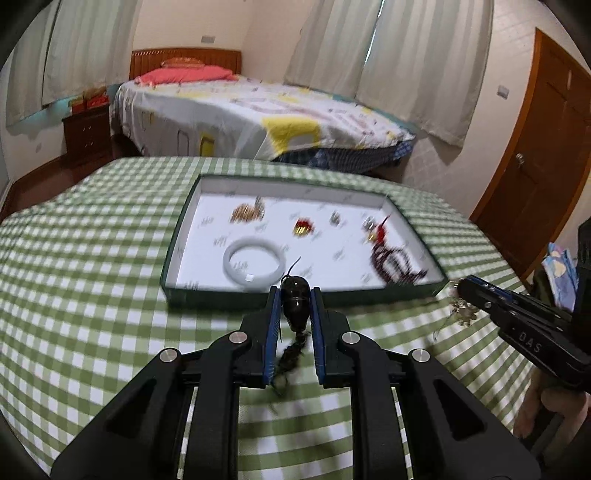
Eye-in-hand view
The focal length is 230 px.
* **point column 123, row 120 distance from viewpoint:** 121cm
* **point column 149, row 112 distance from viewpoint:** 86cm
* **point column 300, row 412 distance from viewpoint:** 14cm
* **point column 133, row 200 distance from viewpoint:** 29cm
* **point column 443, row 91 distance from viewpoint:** 109cm
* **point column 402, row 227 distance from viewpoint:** 35cm
